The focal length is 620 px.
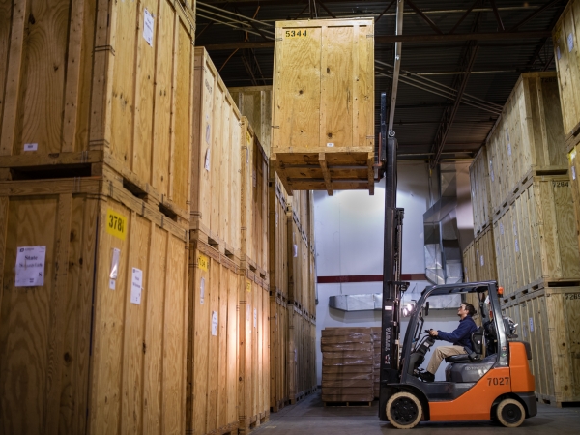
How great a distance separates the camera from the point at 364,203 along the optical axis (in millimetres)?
23826

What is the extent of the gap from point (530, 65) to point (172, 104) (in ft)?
44.3

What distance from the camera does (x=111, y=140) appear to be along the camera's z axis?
4258mm

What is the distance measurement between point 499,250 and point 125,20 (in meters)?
11.8

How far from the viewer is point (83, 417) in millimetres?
3723

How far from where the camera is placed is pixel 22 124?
4.25m

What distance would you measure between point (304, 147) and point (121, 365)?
492cm

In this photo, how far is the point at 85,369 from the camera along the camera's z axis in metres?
3.77

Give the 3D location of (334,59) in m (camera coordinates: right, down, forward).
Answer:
(0.64, -2.25, 8.87)

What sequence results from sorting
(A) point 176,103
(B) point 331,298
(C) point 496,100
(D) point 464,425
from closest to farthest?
1. (A) point 176,103
2. (D) point 464,425
3. (C) point 496,100
4. (B) point 331,298

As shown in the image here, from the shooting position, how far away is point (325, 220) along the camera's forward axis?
78.4ft

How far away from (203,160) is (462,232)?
17.8m

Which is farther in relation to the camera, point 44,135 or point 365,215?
point 365,215

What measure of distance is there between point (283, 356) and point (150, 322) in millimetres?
7838

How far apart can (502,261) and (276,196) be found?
19.0ft

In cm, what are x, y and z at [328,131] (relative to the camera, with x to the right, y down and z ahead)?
(52, -117, 856)

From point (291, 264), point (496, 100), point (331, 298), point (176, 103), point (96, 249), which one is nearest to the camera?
point (96, 249)

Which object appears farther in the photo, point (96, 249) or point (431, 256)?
point (431, 256)

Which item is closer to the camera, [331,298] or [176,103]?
[176,103]

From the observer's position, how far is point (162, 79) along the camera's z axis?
17.5 feet

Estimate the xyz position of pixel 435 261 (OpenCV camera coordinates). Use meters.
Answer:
(5.37, 1.62, 22.98)

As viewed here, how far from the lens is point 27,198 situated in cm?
409

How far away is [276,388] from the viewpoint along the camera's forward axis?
11.5 meters
